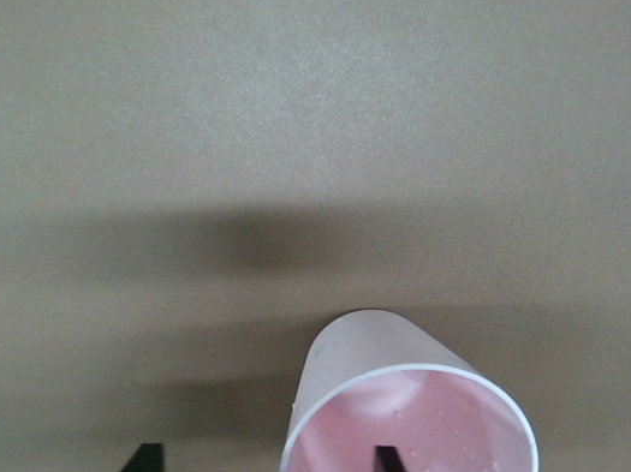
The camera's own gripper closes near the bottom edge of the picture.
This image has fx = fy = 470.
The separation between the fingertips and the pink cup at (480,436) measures 0.074 m.
